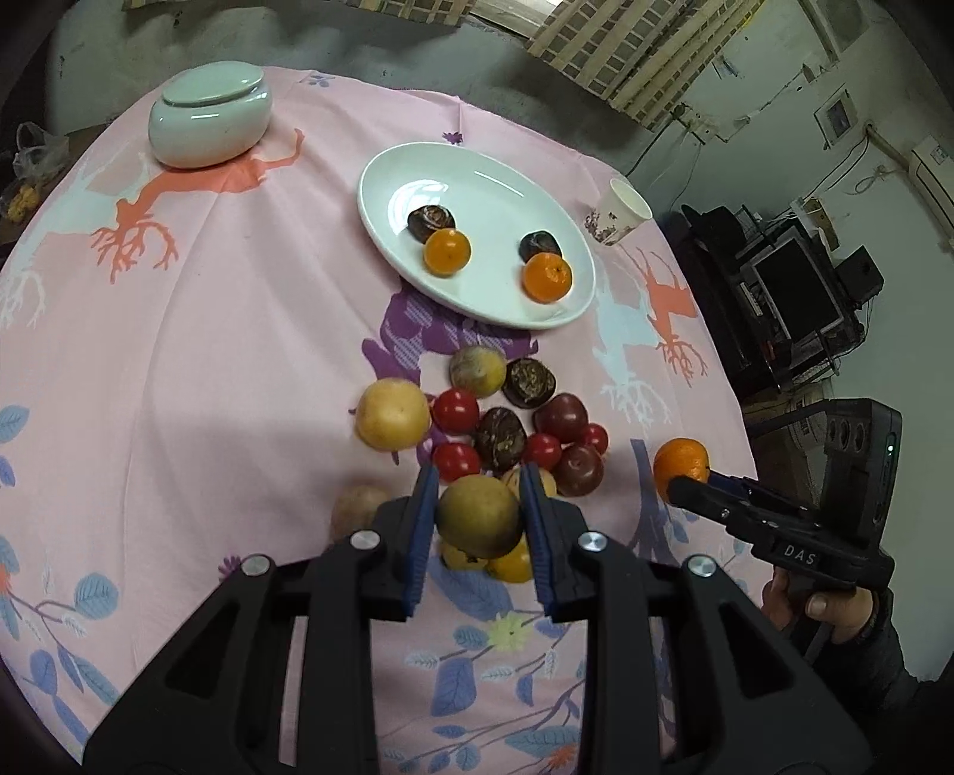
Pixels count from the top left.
Side to side, the width of the pale yellow fruit located at x=392, y=413 is about 4.7 centimeters.
In this photo, of the pale yellow fruit located at x=392, y=413 and the yellow-brown round fruit located at x=479, y=516, the more distant one is the pale yellow fruit.
The image puts the tablecloth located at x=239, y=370 at a depth of 19.8 centimeters.
